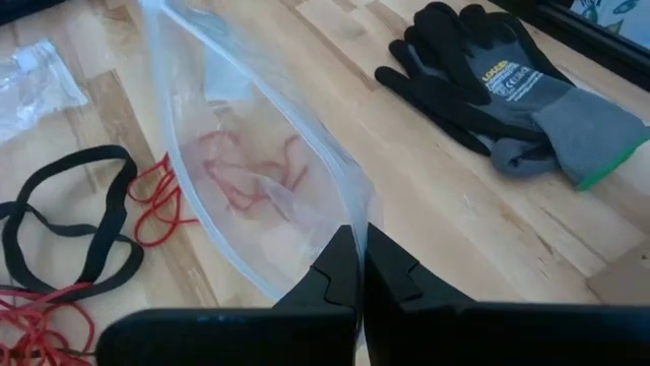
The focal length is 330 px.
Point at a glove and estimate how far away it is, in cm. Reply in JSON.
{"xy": [493, 97], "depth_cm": 29.1}
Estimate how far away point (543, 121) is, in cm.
26.0
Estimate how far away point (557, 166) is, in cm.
25.4
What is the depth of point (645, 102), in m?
0.29
